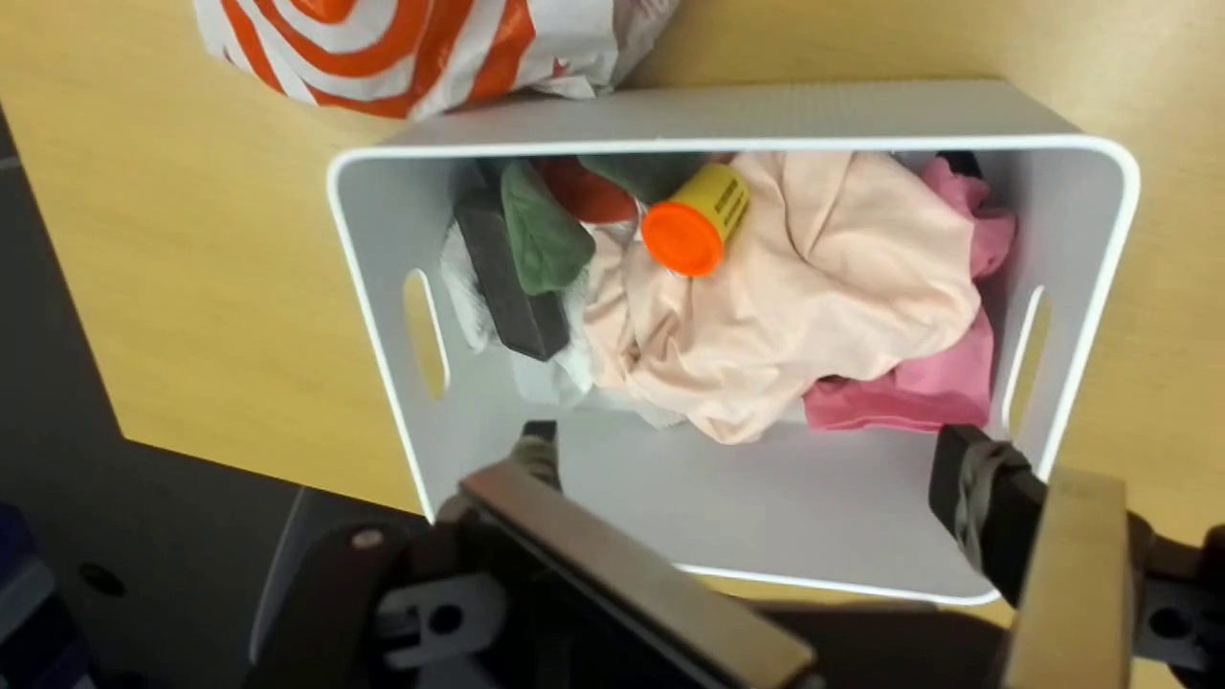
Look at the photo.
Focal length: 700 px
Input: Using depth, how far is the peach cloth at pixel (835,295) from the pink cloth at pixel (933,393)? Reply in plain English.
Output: The direct distance between the peach cloth at pixel (835,295) and the pink cloth at pixel (933,393) works out to 11.8 centimetres.
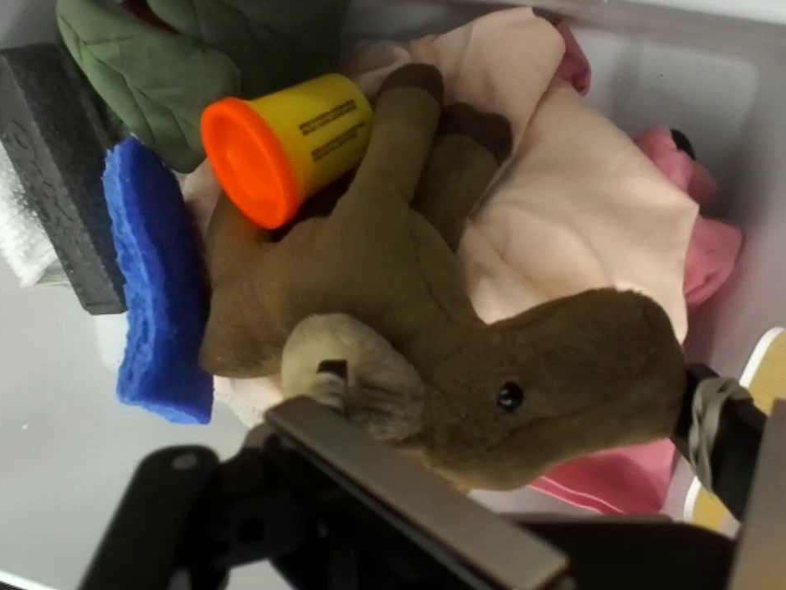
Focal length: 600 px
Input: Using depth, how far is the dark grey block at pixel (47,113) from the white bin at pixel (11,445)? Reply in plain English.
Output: The direct distance between the dark grey block at pixel (47,113) and the white bin at pixel (11,445) works out to 20.4 centimetres.
